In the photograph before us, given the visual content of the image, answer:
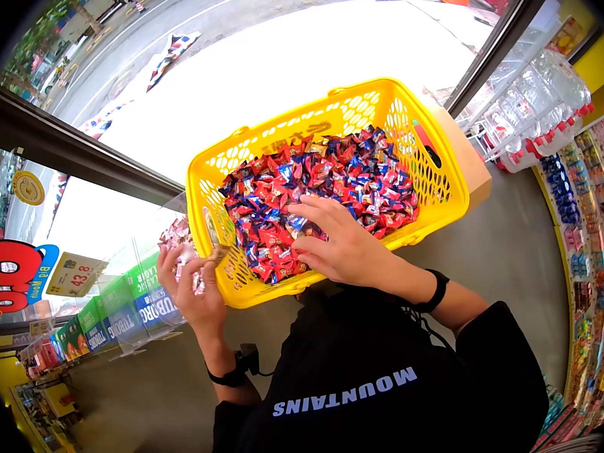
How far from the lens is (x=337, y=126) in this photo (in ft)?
1.578

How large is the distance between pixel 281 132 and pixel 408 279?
1.169ft

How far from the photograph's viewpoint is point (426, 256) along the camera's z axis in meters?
1.693

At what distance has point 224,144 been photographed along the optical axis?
0.411m

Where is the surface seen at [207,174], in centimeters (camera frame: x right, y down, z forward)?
(-20.0, -11.0, 45.3)

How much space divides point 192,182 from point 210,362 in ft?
1.078

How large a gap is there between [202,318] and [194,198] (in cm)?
22.6

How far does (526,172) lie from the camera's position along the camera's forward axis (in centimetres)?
154.5

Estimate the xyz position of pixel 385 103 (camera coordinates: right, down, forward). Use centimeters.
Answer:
(17.4, -26.7, 42.3)

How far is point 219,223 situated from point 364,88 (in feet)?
1.302

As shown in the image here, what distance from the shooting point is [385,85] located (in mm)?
376

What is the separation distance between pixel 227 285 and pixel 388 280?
0.867 ft

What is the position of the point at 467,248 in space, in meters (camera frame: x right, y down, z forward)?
(1.200, 0.153, 1.361)

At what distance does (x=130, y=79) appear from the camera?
318.3cm

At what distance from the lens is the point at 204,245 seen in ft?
1.268

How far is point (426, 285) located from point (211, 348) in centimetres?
34.3

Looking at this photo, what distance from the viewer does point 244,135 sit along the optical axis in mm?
409

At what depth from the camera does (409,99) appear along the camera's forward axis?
1.189 feet
